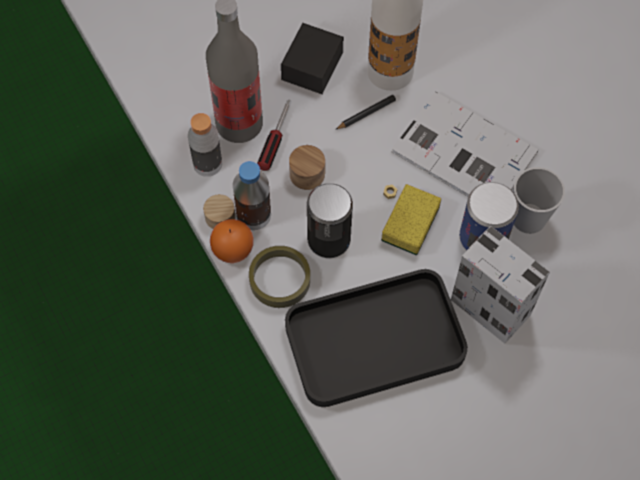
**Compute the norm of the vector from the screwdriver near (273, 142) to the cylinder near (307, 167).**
0.08m

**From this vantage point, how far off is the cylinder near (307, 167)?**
1.76m

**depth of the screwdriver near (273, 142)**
1.80m

